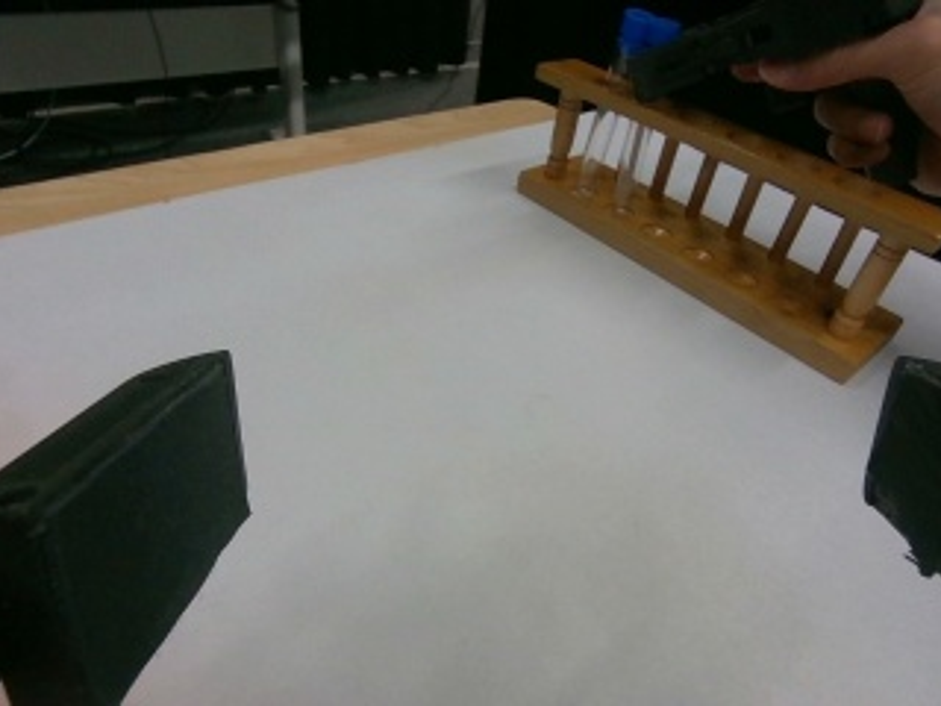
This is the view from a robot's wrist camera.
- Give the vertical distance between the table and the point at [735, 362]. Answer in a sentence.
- It's 0.0 inches up.
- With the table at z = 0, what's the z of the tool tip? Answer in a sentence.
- The drop is 4.6 inches.
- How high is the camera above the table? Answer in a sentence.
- The camera is at 7.7 inches.
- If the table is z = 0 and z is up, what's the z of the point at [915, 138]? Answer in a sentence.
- It's 4.1 inches up.
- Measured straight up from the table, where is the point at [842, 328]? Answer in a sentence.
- Its height is 0.8 inches.
